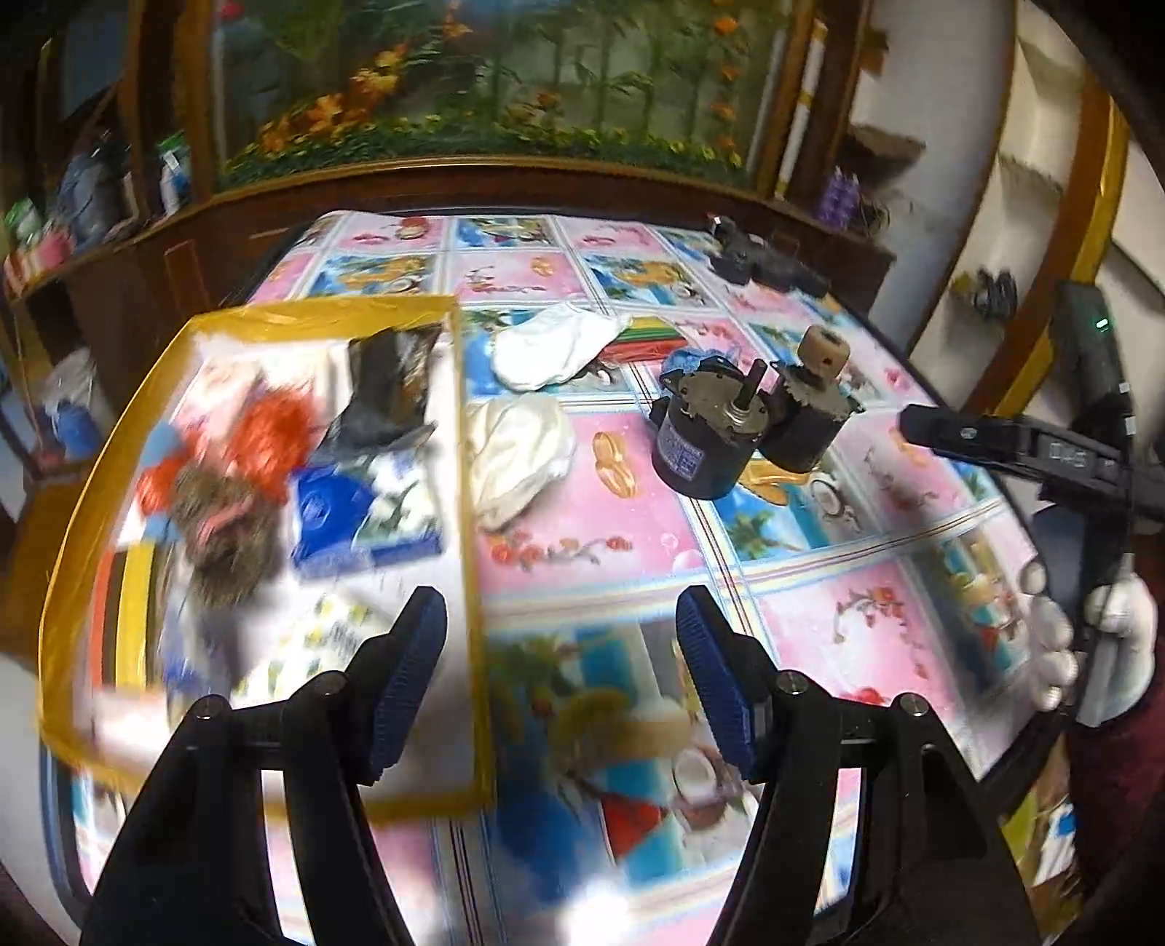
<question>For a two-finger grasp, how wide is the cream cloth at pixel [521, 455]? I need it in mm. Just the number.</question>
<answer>50</answer>
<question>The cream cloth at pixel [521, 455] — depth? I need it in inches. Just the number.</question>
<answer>8</answer>
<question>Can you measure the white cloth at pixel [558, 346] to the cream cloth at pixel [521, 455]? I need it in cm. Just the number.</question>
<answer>12</answer>
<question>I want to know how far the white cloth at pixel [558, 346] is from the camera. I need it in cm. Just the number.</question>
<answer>31</answer>
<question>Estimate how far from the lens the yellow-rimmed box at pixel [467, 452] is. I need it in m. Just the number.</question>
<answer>0.21</answer>
